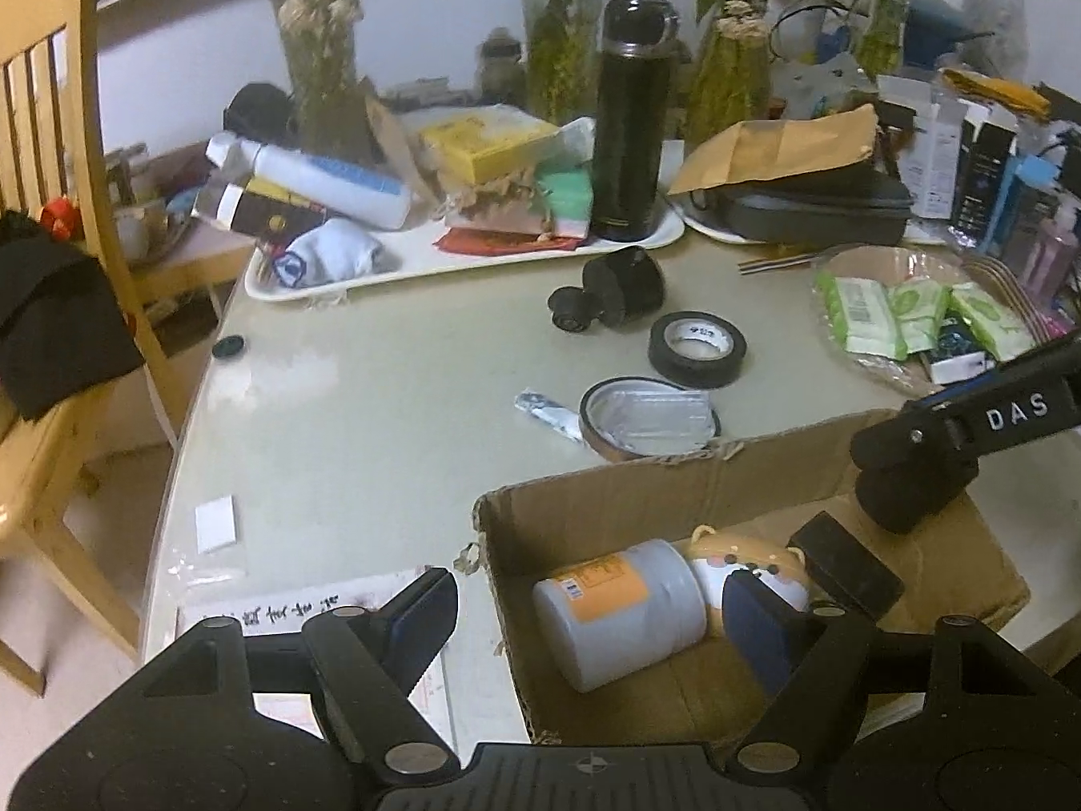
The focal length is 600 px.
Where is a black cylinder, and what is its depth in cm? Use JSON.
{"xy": [637, 43], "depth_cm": 41.5}
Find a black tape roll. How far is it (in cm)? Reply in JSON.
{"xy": [696, 351], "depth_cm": 45.1}
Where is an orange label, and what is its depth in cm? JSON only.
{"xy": [606, 585], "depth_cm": 24.3}
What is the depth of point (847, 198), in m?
0.503
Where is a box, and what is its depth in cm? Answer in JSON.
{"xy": [771, 484], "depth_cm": 31.7}
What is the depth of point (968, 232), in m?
0.622
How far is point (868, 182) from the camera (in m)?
0.517
